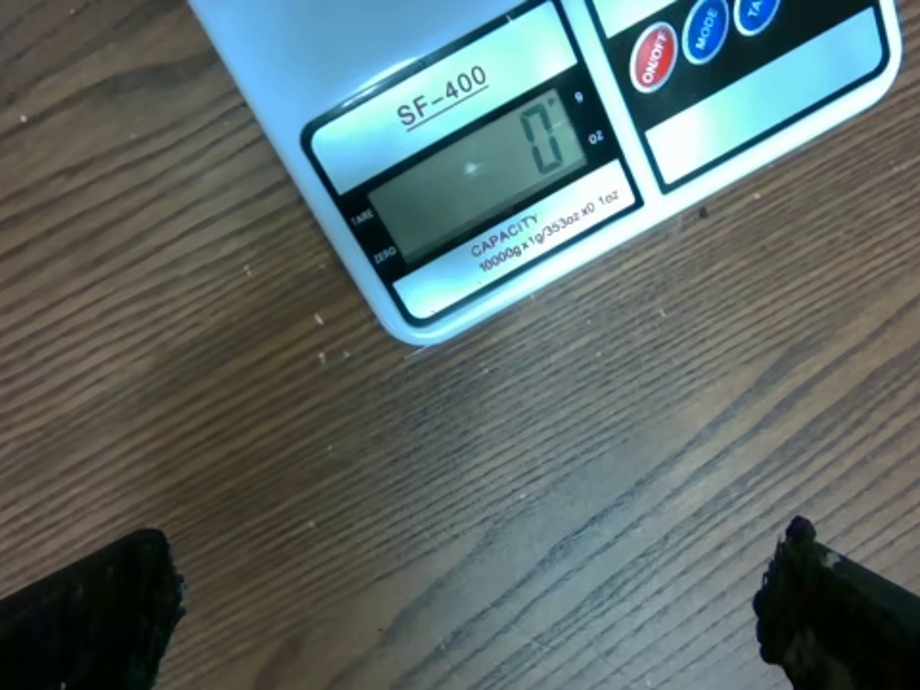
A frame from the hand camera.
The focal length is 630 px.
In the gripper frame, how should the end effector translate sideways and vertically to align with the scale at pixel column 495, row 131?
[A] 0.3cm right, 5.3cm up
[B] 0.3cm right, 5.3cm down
[A] 0.3cm right, 5.3cm up
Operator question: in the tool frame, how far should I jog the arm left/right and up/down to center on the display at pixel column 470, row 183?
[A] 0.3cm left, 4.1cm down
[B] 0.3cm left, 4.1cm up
[B] 0.3cm left, 4.1cm up
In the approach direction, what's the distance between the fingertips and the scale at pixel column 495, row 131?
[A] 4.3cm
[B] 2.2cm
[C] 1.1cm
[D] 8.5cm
[D] 8.5cm
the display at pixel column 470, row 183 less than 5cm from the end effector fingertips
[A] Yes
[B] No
[B] No
